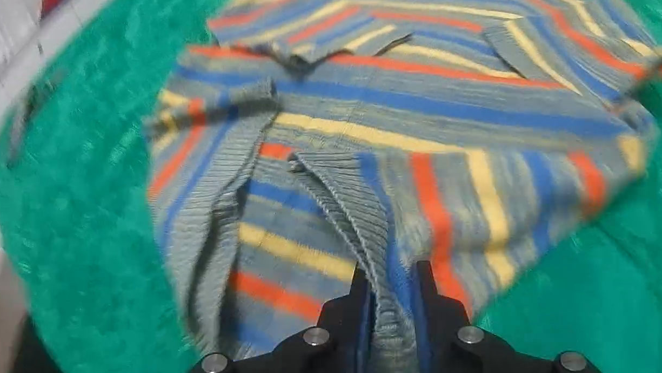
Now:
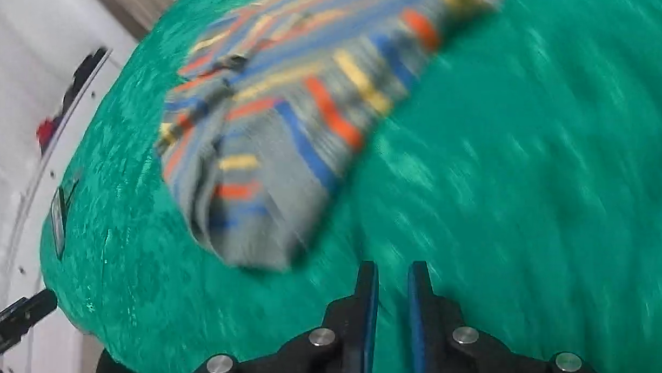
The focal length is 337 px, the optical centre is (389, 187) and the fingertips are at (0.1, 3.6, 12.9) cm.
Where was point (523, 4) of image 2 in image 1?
out of view
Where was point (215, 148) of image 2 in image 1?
[238, 199]
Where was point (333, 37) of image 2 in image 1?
[455, 109]
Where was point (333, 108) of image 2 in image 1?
[447, 243]
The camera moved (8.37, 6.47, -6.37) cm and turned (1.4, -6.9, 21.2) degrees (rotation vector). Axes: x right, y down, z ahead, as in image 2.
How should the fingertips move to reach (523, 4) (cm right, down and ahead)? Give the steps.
In image 1: out of view, so can't triangulate
Depth by eye: about 21.2 cm
Right of the camera: about 10.1 cm
Down from the camera: about -13.8 cm
From the fingertips = (right, down, depth) - fingertips = (10.1, -13.8, 21.2) - (0.1, 3.6, 12.9) = (10.0, -17.4, 8.3) cm
Is that point where the fingertips would close? no
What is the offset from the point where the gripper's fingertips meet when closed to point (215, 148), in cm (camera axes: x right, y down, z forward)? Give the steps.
In image 1: (238, 199)
Lens distortion: too large to triangulate
Depth by eye: about 24.5 cm
Right of the camera: about -14.0 cm
Down from the camera: about -3.2 cm
From the fingertips = (right, down, depth) - fingertips = (-14.0, -3.2, 24.5) - (0.1, 3.6, 12.9) = (-14.1, -6.8, 11.6) cm
Is that point where the fingertips would close? no
